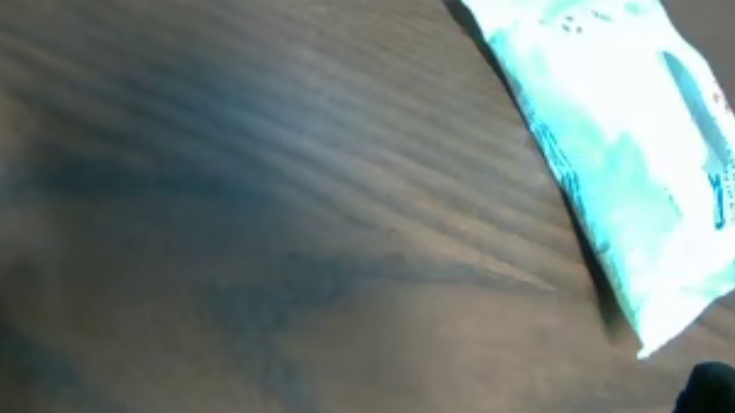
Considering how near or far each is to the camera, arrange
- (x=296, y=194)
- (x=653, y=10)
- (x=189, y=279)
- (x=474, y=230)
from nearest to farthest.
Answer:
1. (x=189, y=279)
2. (x=296, y=194)
3. (x=474, y=230)
4. (x=653, y=10)

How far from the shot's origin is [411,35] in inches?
10.00

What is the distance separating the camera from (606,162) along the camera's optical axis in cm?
25.1

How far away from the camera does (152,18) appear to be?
0.212 m

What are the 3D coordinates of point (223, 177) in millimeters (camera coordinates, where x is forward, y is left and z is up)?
(211, 39, 8)

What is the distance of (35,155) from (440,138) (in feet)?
0.396

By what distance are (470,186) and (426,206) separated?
1.8 cm

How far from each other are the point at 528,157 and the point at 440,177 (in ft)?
0.118

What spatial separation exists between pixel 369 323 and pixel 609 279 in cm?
8.9

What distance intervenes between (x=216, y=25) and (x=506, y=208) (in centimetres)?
10.6

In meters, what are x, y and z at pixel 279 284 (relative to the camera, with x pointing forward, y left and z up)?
(0.212, 0.024, -0.020)

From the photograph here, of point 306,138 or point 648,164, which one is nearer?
point 306,138

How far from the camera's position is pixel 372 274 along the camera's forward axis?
22.6 centimetres

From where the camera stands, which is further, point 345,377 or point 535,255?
point 535,255

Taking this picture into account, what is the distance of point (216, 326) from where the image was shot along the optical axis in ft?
0.658

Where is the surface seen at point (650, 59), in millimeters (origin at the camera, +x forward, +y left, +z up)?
(261, -90, 47)

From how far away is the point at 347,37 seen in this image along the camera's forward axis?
242 mm

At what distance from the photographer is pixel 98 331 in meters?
0.186

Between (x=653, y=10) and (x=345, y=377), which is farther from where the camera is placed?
(x=653, y=10)

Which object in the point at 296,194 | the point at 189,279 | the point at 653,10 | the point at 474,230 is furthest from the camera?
the point at 653,10

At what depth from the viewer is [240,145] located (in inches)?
8.48

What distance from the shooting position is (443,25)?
0.857 feet

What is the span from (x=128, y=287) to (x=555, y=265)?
0.439 ft
